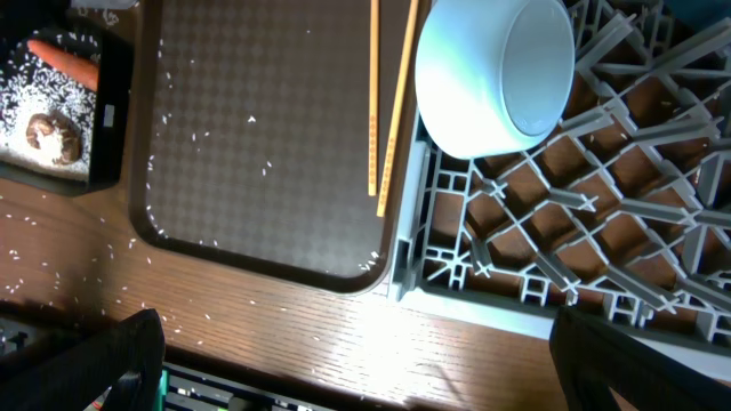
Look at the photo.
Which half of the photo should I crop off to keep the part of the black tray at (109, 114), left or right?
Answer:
Right
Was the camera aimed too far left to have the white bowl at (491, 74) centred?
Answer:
Yes
